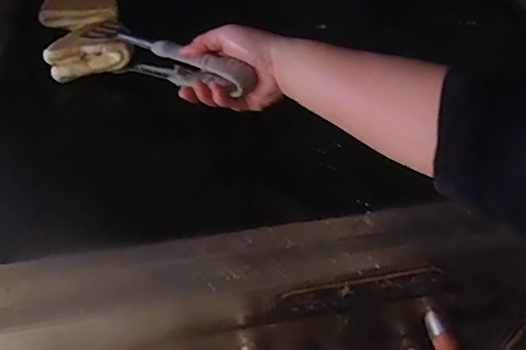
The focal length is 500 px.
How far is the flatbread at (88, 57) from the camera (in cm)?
60.4
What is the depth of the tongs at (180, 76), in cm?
56.2
